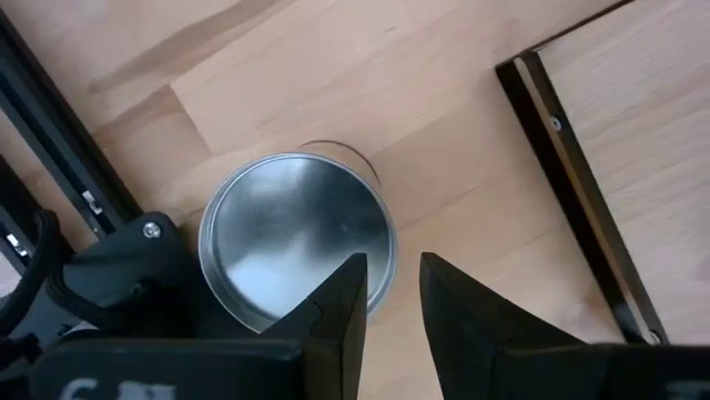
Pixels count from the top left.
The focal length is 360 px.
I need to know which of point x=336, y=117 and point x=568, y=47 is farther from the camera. point x=336, y=117
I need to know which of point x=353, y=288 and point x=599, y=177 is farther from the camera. point x=599, y=177
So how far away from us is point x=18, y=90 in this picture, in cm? 18.7
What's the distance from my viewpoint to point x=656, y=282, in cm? 18.3
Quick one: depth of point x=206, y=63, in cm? 20.4
